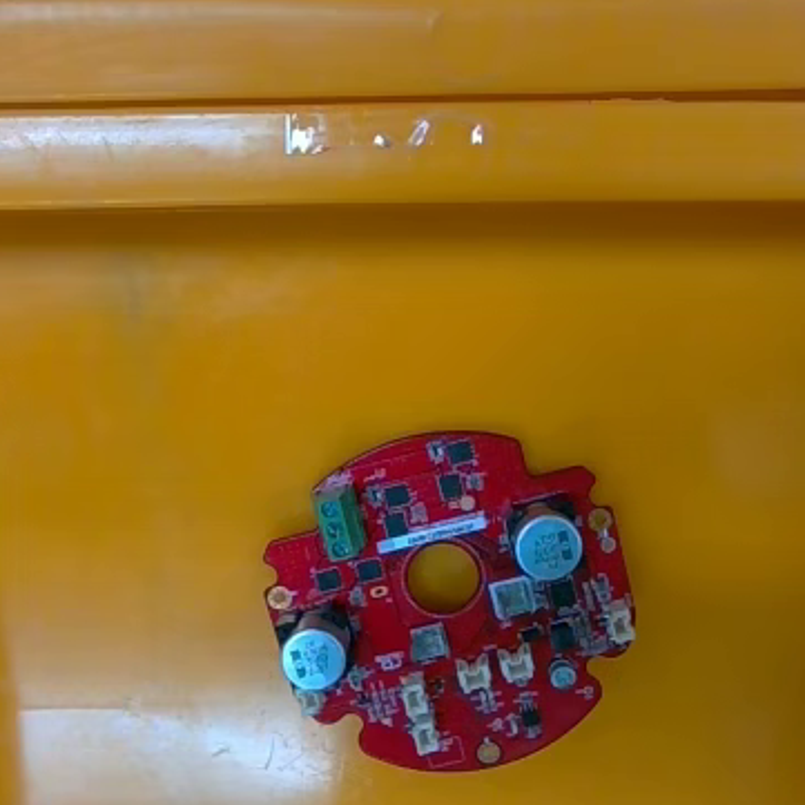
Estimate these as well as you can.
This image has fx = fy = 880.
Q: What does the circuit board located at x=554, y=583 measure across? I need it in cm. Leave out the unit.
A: 8.9
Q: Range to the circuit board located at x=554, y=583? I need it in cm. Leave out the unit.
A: 22.2
